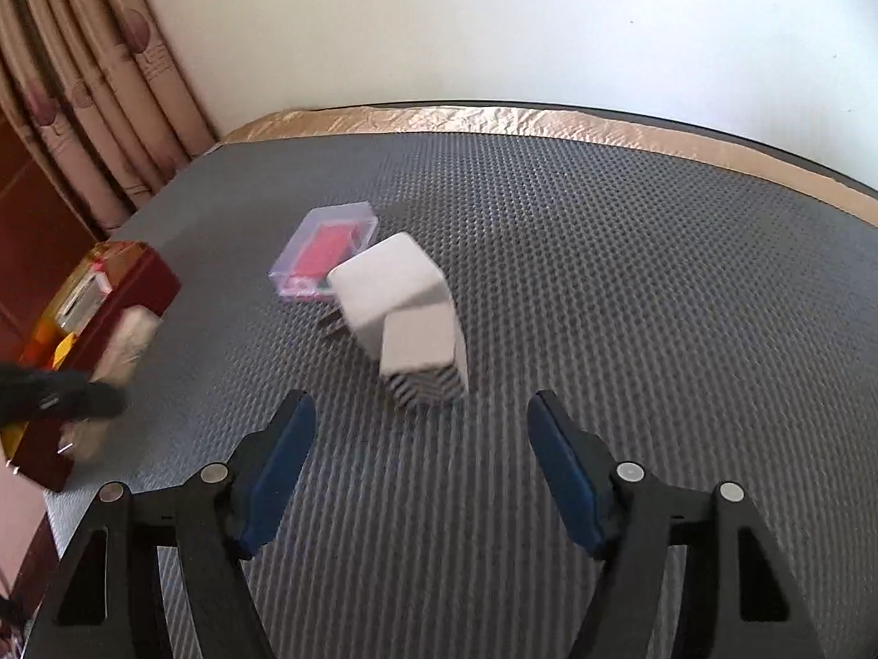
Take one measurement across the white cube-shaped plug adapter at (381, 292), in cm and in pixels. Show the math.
Real size ≈ 5.0 cm
Edge pixels: (345, 321), (429, 256)
Apparent size = √((429 - 345)² + (321 - 256)²) = 106 px
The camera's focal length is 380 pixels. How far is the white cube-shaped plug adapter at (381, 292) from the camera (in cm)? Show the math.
Distance from the camera = focal length · real size / apparent size = 380 · 5.0 / 106 = 17.9 cm
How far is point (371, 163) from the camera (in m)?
0.34
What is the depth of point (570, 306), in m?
0.18
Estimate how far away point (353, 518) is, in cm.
13.7
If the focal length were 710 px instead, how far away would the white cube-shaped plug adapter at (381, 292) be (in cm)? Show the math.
Distance from the camera = focal length · real size / apparent size = 710 · 5.0 / 106 = 33.5 cm
